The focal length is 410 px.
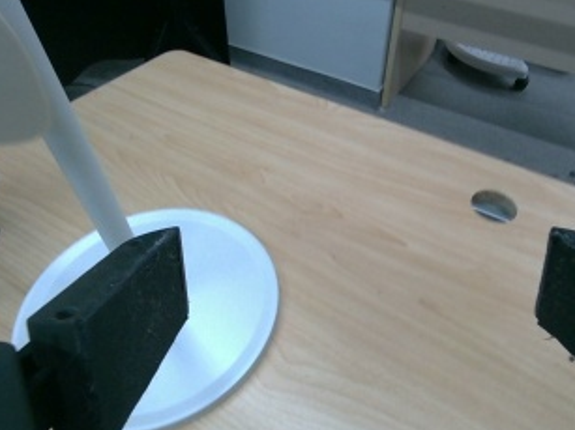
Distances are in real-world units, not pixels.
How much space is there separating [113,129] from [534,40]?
1.231 meters

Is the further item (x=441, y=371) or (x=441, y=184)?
(x=441, y=184)

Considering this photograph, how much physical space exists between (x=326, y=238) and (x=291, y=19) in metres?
1.402

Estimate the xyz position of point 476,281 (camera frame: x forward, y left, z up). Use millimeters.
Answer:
(361, -176, -62)

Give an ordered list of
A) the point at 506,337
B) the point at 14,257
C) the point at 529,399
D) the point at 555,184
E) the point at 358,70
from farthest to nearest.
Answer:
the point at 358,70 → the point at 555,184 → the point at 14,257 → the point at 506,337 → the point at 529,399

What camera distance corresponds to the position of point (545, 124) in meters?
1.521

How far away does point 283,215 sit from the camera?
42.4 cm

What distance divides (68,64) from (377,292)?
1644 mm

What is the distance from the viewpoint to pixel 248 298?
34.6cm

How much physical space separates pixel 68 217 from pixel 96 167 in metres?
0.219

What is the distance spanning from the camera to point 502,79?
1760 mm

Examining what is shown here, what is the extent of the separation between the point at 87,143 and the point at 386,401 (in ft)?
0.860

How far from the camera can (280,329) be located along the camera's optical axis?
337mm

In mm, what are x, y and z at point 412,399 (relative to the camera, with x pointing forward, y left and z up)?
(294, -94, -138)

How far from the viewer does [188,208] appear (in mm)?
435

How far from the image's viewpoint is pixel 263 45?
1726 mm

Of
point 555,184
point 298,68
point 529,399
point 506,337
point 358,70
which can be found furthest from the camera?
point 298,68

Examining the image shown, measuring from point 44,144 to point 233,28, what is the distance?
1429 mm

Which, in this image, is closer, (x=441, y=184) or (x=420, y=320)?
(x=420, y=320)

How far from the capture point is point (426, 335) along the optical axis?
32.8cm

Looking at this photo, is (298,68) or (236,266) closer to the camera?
(236,266)

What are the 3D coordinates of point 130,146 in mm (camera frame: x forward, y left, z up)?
(510, 187, 82)

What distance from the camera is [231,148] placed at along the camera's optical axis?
502 millimetres
